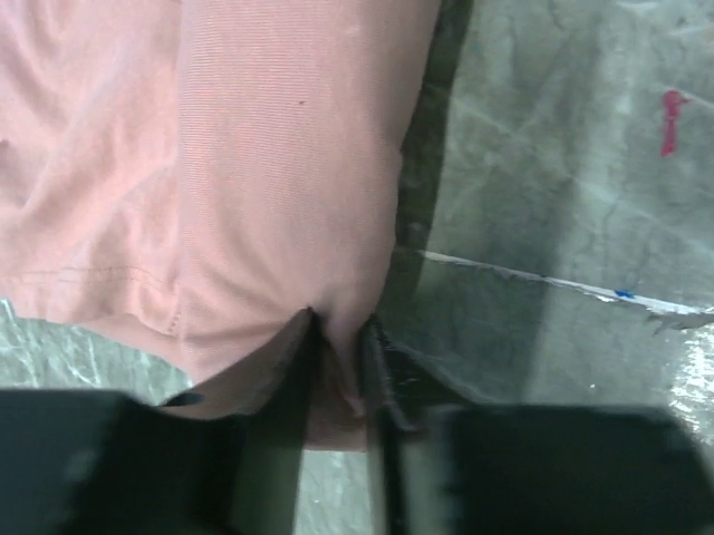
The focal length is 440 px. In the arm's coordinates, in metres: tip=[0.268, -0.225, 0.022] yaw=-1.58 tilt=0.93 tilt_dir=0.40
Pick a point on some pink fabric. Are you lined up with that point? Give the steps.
Pink fabric: pixel (199, 149)
Going straight down, the gripper lands at: (338, 322)
Gap right in the image: about -0.032 m
Gap up in the image: about 0.055 m
Image right, in the arm's axes = (cos(yaw), sin(yaw)) = (cos(-1.58), sin(-1.58)) = (-0.009, -1.000)
Image up, in the arm's axes = (-sin(yaw), cos(yaw)) = (1.000, -0.009)
Move = gap right * image right + gap up * image up = -0.032 * (-0.009, -1.000) + 0.055 * (1.000, -0.009) = (0.055, 0.032) m
New position = tip + move = (0.268, -0.225) + (0.055, 0.032) = (0.323, -0.193) m
Distance to move = sqrt(0.055^2 + 0.032^2) = 0.064 m
Lined up (within 0.02 m)? 0.064 >= 0.02, so no
